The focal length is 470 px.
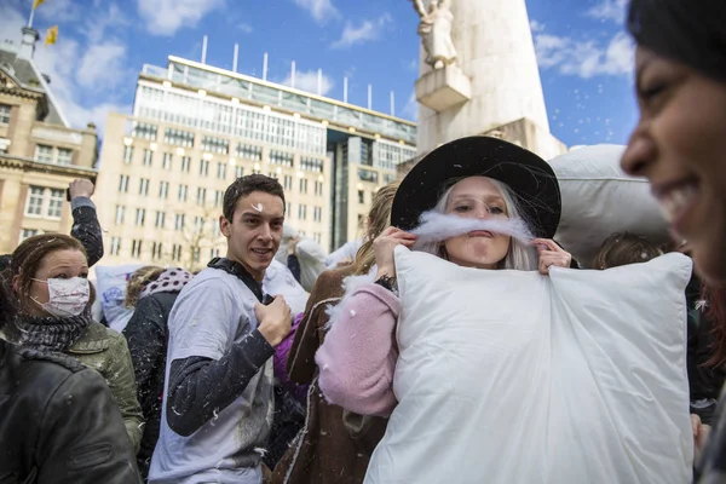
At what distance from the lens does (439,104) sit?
23.9ft

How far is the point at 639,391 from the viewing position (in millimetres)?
1312

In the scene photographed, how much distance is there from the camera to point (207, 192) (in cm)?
5672

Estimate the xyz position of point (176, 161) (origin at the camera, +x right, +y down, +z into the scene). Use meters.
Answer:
(-22.43, -9.65, 56.28)

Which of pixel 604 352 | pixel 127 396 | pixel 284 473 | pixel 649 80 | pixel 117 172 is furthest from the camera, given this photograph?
pixel 117 172

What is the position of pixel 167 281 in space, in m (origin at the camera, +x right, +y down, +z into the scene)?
(-1.31, 0.26, 3.14)

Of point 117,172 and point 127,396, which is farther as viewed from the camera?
point 117,172

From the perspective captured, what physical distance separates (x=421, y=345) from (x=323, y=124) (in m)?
74.7

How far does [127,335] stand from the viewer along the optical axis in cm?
279

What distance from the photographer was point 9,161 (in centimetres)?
3953

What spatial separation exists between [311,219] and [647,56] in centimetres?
6192

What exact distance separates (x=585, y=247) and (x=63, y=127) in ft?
171

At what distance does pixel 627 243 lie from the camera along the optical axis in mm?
2504

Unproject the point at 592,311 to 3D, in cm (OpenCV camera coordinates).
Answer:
(71, 22, 146)

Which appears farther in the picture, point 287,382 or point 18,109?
point 18,109

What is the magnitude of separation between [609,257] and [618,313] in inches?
46.9

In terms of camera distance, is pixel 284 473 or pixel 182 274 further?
pixel 182 274

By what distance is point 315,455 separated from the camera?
6.48ft

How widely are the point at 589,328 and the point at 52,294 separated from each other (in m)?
2.44

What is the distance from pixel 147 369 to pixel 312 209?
198 ft

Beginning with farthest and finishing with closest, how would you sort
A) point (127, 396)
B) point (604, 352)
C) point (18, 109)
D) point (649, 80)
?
1. point (18, 109)
2. point (127, 396)
3. point (604, 352)
4. point (649, 80)

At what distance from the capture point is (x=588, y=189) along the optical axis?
2.75 m

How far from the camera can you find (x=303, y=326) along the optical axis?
2.15 metres
